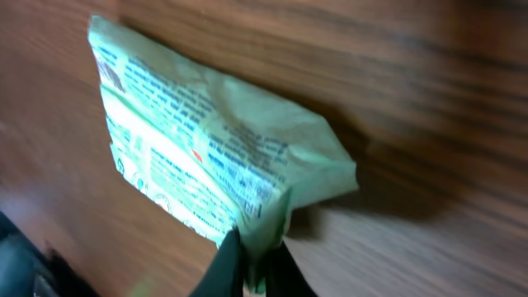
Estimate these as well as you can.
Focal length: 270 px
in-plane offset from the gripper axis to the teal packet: left 0.9 cm, up 3.4 cm
